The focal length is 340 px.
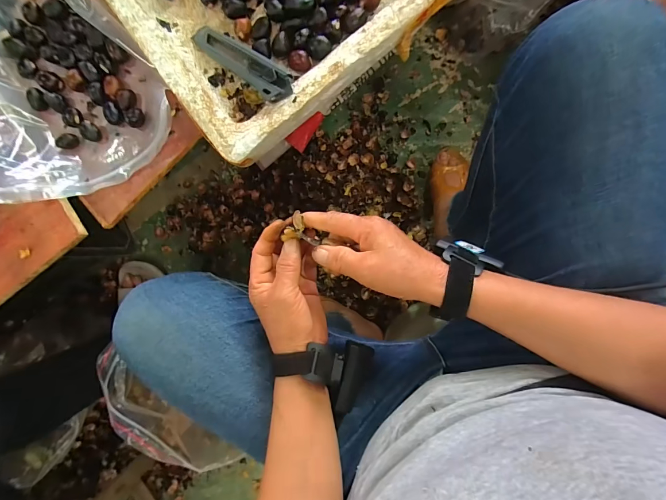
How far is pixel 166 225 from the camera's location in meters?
0.823

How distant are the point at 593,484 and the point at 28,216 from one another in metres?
0.572

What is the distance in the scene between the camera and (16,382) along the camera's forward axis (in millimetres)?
486

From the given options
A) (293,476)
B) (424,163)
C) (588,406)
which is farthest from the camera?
(424,163)

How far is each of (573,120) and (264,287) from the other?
1.012ft

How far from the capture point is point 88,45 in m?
0.409

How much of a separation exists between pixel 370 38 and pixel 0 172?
1.410 ft

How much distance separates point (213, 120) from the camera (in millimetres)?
365

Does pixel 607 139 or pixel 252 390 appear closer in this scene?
pixel 607 139

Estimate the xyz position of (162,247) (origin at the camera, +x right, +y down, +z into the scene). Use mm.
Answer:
(-417, -6, 824)

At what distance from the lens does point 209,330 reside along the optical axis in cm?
36.6

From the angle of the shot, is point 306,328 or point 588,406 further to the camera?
point 306,328

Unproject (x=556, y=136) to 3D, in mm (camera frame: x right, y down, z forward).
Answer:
(190, -97, 287)

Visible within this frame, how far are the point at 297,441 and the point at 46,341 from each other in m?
0.753

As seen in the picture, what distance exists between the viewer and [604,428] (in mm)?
187

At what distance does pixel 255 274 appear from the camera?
345mm

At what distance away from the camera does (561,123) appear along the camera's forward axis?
28.2cm

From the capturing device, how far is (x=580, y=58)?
0.265 meters

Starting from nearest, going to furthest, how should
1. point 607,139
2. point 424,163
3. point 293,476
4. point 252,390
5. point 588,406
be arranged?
1. point 588,406
2. point 607,139
3. point 293,476
4. point 252,390
5. point 424,163

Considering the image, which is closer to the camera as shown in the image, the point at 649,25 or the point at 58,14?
the point at 649,25

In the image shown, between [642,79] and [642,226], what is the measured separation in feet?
0.378

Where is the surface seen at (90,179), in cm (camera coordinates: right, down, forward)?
(-30.4, -8.9, 42.2)

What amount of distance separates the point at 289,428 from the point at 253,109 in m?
0.332
